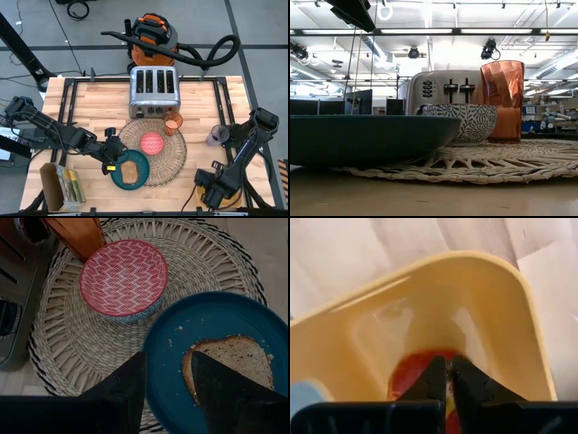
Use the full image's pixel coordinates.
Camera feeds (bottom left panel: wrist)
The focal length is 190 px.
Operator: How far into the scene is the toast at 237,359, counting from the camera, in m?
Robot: 0.246
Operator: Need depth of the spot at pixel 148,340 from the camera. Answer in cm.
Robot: 26.0
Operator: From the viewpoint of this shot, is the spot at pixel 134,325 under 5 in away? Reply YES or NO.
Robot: NO.
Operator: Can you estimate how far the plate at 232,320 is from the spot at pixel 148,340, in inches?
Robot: 4.8
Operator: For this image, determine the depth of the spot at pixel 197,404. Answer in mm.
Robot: 240
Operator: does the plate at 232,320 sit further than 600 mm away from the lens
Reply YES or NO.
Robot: NO.
